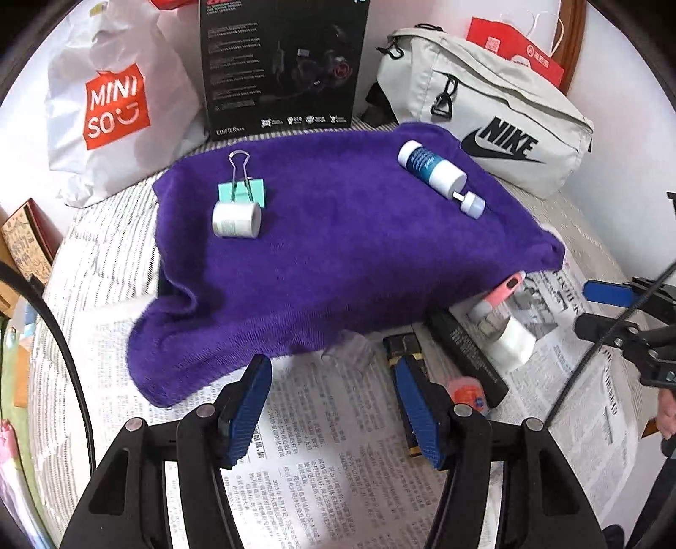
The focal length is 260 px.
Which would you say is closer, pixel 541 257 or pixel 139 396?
pixel 139 396

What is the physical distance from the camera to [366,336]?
0.539ft

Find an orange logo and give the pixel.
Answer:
(114, 106)

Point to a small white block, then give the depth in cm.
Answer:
(513, 338), 14.3 cm

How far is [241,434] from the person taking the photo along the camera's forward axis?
0.07 metres

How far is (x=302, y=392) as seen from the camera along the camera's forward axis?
143 millimetres

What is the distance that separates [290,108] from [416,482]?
1.377 ft

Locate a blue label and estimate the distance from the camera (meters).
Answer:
(430, 167), 0.236 meters

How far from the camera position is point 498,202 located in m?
0.23

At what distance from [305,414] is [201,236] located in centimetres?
15.8

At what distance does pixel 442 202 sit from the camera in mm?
245

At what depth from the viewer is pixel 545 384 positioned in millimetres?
148

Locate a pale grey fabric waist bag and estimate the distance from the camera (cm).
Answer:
[486, 106], 23.5 cm

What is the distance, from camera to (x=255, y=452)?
0.12m

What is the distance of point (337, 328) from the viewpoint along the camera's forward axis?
145 mm

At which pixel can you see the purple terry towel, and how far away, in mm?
(338,236), 204 mm

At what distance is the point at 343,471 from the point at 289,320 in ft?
0.29

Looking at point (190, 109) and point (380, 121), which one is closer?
point (190, 109)

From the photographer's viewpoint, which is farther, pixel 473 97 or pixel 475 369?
pixel 473 97

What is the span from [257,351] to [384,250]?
0.403 ft

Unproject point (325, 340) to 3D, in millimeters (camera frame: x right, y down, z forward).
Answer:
(-5, 27, 151)

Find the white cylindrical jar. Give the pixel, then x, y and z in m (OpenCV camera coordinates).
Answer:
(235, 219), at (-0.071, -0.054, 0.174)

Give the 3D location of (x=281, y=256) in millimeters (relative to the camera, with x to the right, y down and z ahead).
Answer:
(-39, -27, 188)
